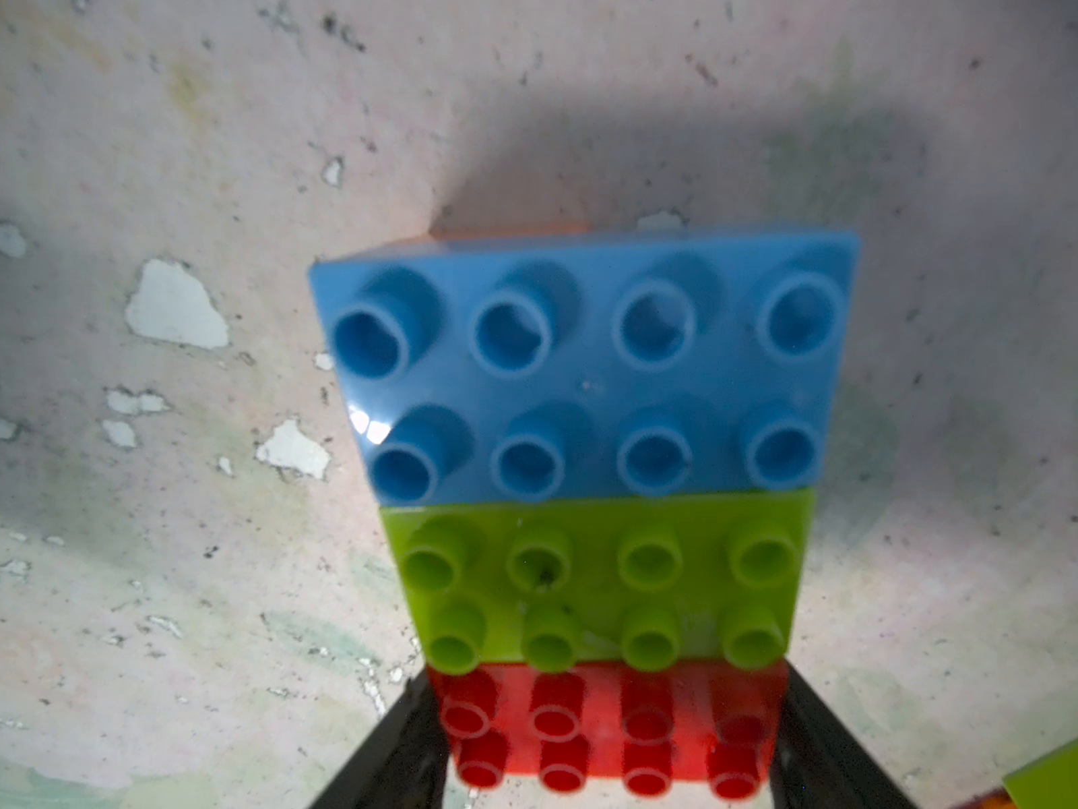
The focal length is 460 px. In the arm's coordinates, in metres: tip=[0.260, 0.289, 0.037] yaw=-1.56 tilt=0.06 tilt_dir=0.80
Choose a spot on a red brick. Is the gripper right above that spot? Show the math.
Red brick: at (612, 735)
Going straight down, the gripper lands at: (596, 677)
Gap right in the picture ≈ 0.003 m
Gap up in the picture ≈ 0.004 m
Picture right, in the arm's axes = (cos(yaw), sin(yaw)) = (cos(-1.56), sin(-1.56)) = (0.011, -1.000)
Picture up, in the arm's axes = (-sin(yaw), cos(yaw)) = (1.000, 0.011)
Move = gap right · picture right + gap up · picture up = 0.003 · (0.011, -1.000) + 0.004 · (1.000, 0.011) = (0.004, -0.003) m
New position = tip + move = (0.260, 0.289) + (0.004, -0.003) = (0.264, 0.286) m
Length of the move = √(0.004² + (-0.003)²) = 0.005 m
Lined up (within 0.02 m)? 0.005 < 0.02, so yes
